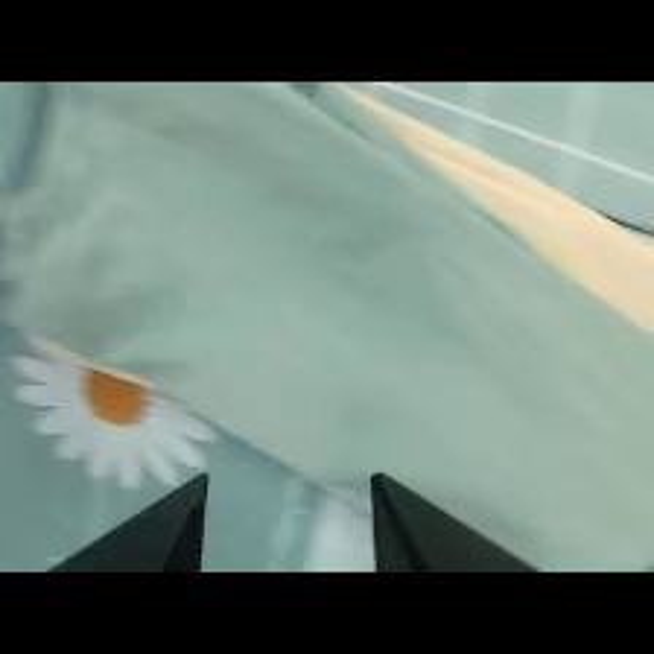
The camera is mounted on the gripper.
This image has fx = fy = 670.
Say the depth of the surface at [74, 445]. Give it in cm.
43.9 centimetres
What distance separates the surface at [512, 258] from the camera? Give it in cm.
37.8 centimetres
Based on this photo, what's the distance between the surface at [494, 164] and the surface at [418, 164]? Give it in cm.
4.2 centimetres
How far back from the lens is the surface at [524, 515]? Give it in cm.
40.6 centimetres
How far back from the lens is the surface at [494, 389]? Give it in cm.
39.3 centimetres
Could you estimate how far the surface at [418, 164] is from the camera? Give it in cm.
37.2 centimetres
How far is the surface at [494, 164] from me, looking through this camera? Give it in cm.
37.3 centimetres
